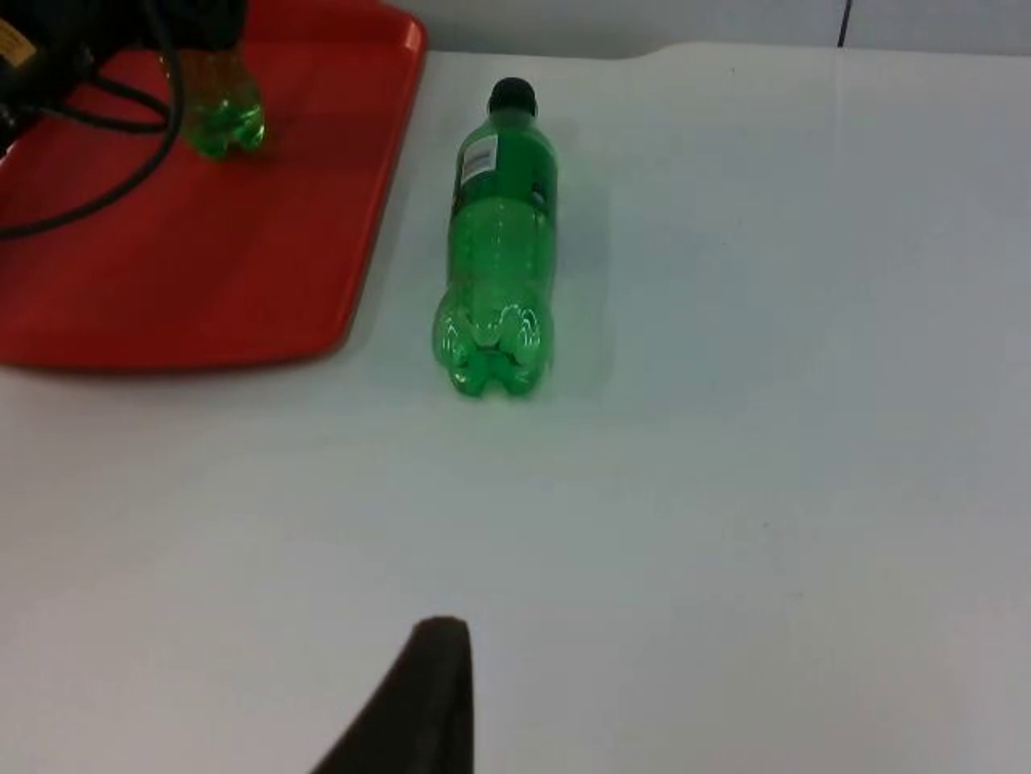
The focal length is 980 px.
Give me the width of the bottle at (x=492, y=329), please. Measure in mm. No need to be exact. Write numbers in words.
Fifty-seven millimetres.
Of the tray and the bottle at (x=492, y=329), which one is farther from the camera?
The tray.
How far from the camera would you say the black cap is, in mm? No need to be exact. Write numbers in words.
Six hundred thirteen millimetres.
